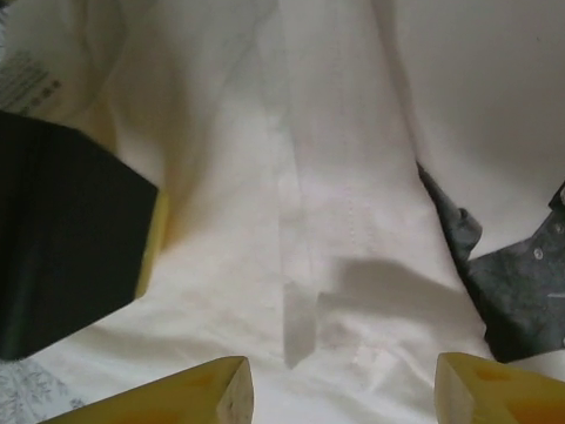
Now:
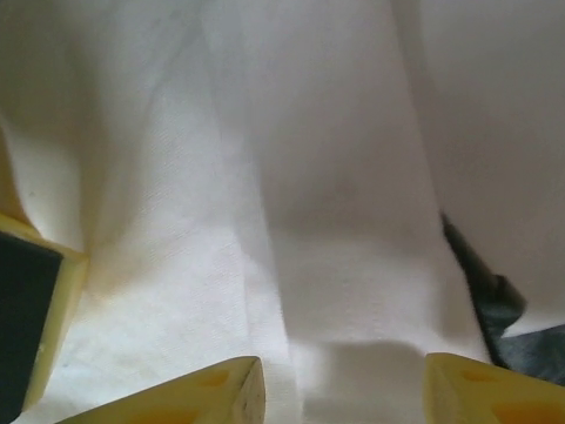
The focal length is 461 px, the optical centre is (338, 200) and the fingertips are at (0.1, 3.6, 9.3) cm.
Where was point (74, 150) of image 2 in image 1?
[165, 135]
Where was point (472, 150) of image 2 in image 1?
[436, 115]
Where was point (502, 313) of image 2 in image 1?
[465, 238]
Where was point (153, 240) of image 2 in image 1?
[214, 195]
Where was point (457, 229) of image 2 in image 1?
[429, 175]
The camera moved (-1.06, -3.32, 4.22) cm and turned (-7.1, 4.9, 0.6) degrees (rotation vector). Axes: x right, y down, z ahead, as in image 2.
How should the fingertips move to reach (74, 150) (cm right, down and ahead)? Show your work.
Same point in image 1: (165, 135)
Lens distortion: small
Corrected for the turn = (165, 135) rotated by (7.1, -4.9, -0.6) degrees = (112, 74)
Shift in y = 74 − 150 = -76 px
Pixels from centre = 74 − 200 = -126 px
Depth = (focal length × move down − pixels from centre × move ahead) / shift = (461 × (-3.32) − (-126) × 4.22) / (-76) = (-1530.52 − (-531.72)) / (-76) = -998.8 / (-76) = 13.1 cm
Right of the camera = (x − centre x) × depth / focal length = (74 − 338) × 13.1 / 461 = -7.5 cm
Down from the camera = (y − centre y) × depth / focal length = (150 − 200) × 13.1 / 461 = -1.4 cm
From the fingertips = (right, down, depth) − fingertips = (-7.5, -1.4, 13.1) − (0.1, 3.6, 9.3) = (-7.6, -5.0, 3.8) cm
Between the fingers? no
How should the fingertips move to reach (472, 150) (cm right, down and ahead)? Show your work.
Same point in image 1: (436, 115)
Lens distortion: small
Corrected for the turn = (436, 115) rotated by (7.1, -4.9, -0.6) degrees = (397, 55)
Shift in y = 55 − 150 = -95 px
Pixels from centre = 55 − 200 = -145 px
Depth = (focal length × move down − pixels from centre × move ahead) / shift = (461 × (-3.32) − (-145) × 4.22) / (-95) = (-1530.52 − (-611.9)) / (-95) = -918.62 / (-95) = 9.7 cm
Right of the camera = (x − centre x) × depth / focal length = (472 − 338) × 9.7 / 461 = 2.8 cm
Down from the camera = (y − centre y) × depth / focal length = (150 − 200) × 9.7 / 461 = -1.1 cm
From the fingertips = (right, down, depth) − fingertips = (2.8, -1.1, 9.7) − (0.1, 3.6, 9.3) = (2.7, -4.7, 0.4) cm
Between the fingers? no
